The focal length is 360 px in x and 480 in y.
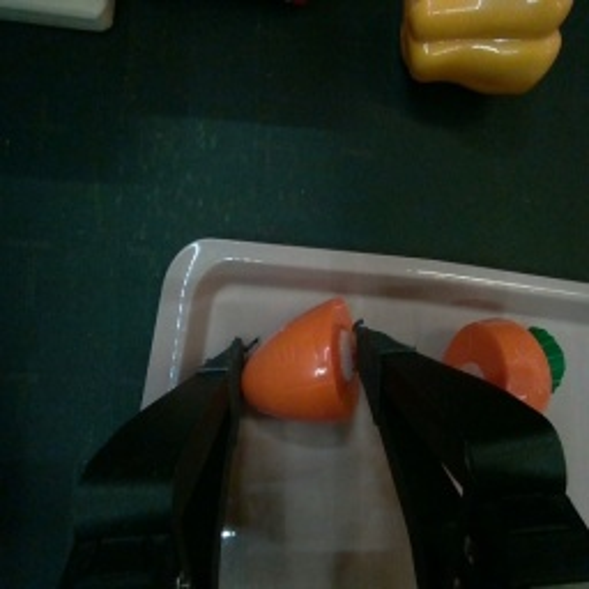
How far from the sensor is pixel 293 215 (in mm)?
156

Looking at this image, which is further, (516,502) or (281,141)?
(281,141)

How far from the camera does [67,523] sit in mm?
141

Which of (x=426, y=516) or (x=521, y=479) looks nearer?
(x=521, y=479)

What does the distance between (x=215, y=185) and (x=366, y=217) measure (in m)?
0.067

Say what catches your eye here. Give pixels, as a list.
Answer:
- pale tray [189,277]

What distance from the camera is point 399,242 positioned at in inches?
6.25

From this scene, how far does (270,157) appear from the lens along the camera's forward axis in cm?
15.7

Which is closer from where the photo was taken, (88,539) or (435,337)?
(88,539)

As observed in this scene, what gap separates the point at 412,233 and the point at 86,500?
139 mm

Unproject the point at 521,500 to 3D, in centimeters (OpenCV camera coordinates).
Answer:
(4.6, 3.1, 7.2)

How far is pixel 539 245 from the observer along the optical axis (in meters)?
0.164

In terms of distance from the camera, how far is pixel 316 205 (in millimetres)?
157

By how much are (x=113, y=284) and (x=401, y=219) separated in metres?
0.125

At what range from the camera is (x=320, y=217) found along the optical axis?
0.157m

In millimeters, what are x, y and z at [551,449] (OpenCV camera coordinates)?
(52, 24, 73)

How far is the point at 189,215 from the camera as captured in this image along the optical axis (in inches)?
6.02
